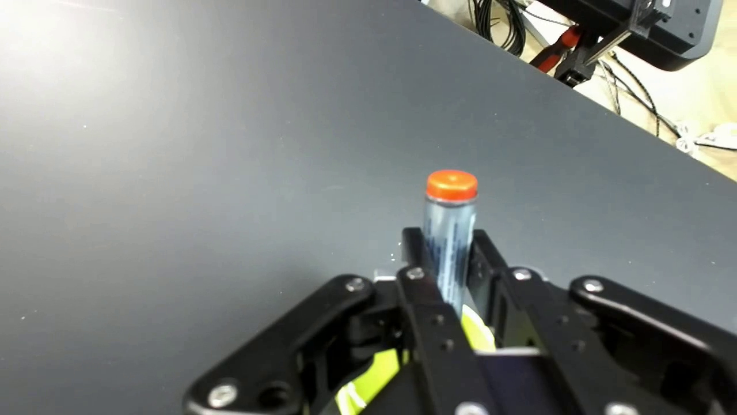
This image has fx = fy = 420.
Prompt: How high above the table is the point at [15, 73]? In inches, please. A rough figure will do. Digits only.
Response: 0

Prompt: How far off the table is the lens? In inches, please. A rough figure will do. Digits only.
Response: 12

